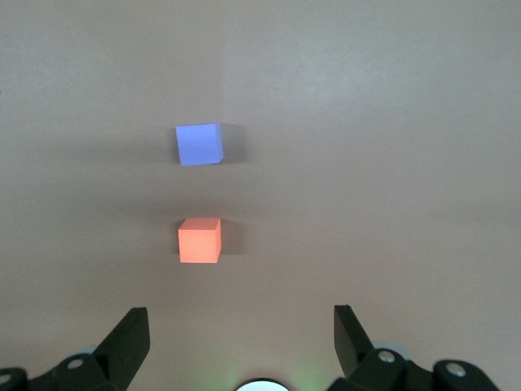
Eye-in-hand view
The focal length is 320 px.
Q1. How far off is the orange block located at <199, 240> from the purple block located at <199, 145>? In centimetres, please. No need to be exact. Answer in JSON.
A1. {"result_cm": 16}

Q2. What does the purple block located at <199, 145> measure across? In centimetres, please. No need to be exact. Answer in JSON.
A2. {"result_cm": 7}

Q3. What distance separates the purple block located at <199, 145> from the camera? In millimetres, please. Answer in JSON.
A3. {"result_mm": 479}

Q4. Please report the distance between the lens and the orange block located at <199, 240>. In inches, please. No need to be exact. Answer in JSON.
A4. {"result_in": 21}

